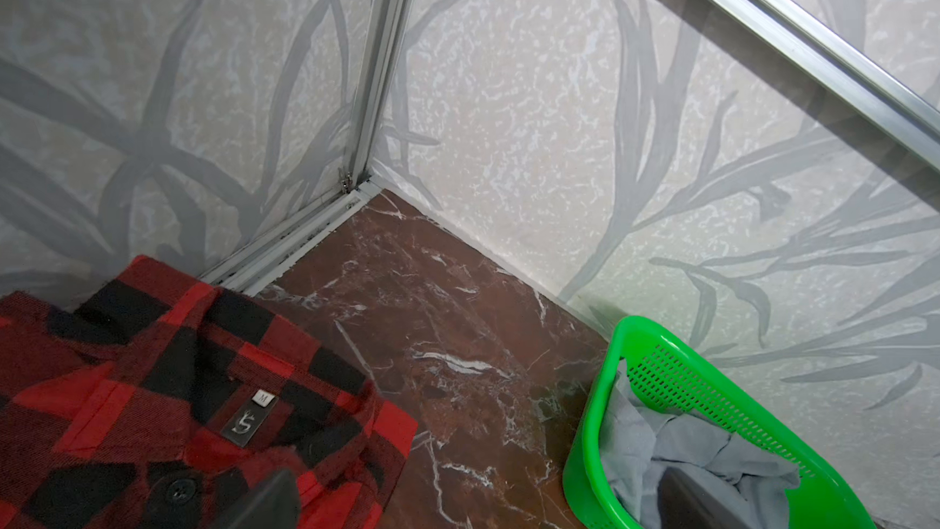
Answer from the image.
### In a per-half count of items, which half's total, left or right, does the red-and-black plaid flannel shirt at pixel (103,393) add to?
left

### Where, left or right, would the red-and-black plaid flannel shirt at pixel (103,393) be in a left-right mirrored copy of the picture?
right

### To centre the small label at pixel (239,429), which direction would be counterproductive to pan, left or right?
right

